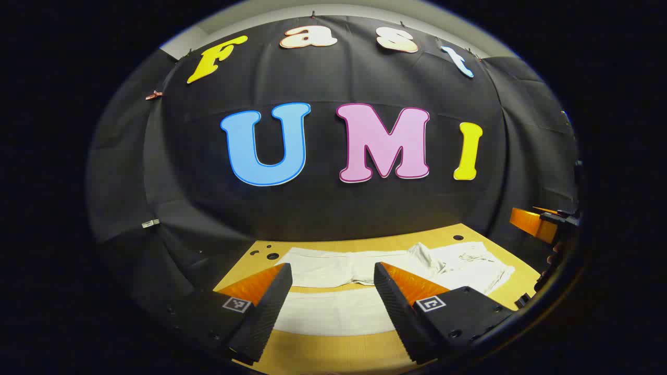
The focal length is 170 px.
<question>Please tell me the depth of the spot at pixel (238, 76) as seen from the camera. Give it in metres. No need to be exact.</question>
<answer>0.40 m</answer>
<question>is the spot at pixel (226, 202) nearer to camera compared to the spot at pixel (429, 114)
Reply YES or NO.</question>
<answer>NO</answer>
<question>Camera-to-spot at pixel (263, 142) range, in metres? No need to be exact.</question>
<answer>0.49 m</answer>
